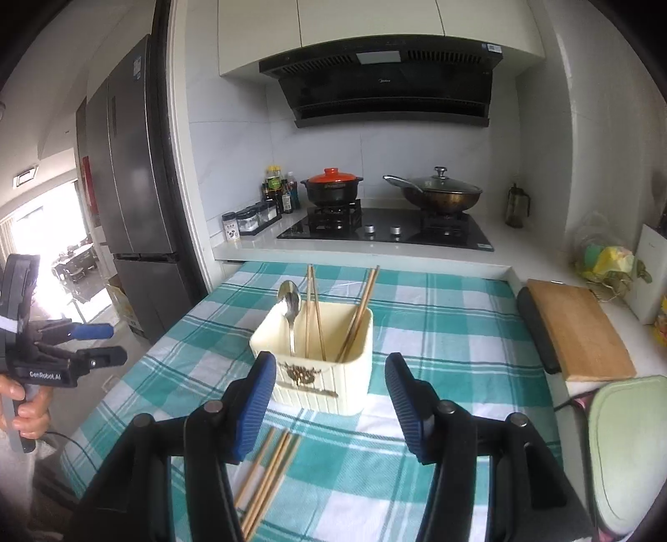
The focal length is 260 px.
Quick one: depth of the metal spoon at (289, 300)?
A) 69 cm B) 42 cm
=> B
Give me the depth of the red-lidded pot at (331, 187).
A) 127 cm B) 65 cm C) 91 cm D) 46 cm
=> C
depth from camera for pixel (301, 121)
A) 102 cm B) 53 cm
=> A
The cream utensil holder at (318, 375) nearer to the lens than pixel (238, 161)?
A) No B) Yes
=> B
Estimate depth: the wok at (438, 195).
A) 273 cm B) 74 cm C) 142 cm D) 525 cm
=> B
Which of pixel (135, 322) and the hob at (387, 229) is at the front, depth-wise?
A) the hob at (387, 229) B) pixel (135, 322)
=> A
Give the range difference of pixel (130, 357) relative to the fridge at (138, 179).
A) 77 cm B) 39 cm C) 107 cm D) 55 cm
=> A
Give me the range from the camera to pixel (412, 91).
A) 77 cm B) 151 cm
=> A
